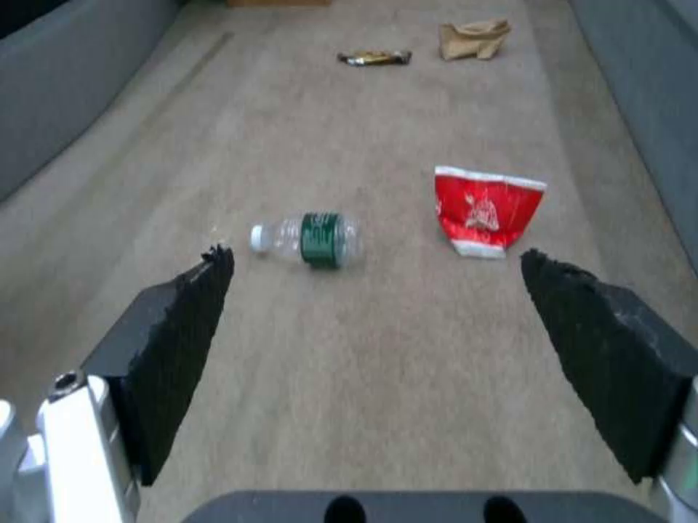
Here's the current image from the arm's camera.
Planning a pinch grasp on the green label: how wide is it?
A: 2 in B: 4 in C: 1 in
A
